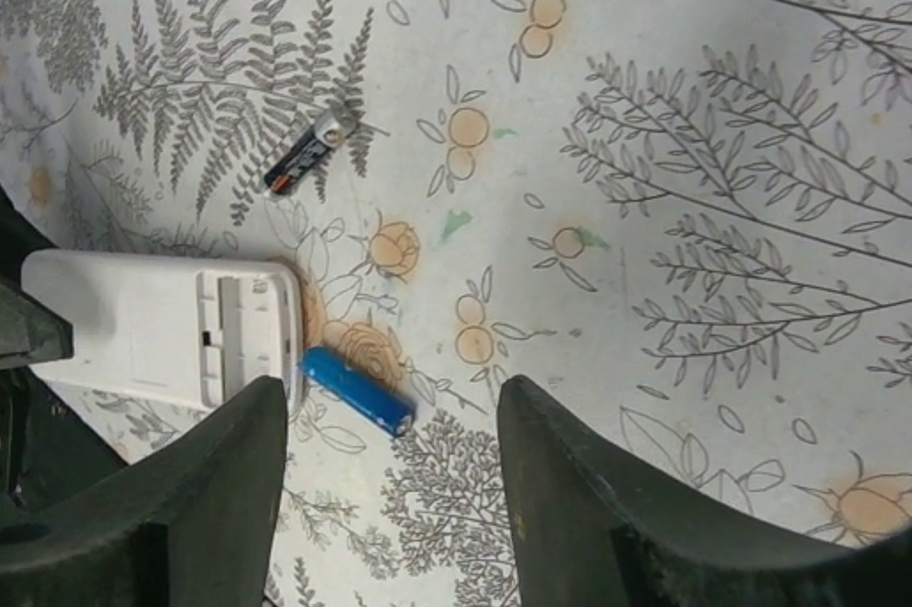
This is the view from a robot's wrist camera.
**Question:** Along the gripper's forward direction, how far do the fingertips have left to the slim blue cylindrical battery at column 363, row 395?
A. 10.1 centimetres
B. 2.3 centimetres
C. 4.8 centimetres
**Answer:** C.

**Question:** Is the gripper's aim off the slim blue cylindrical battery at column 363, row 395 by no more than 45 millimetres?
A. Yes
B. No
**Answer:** B.

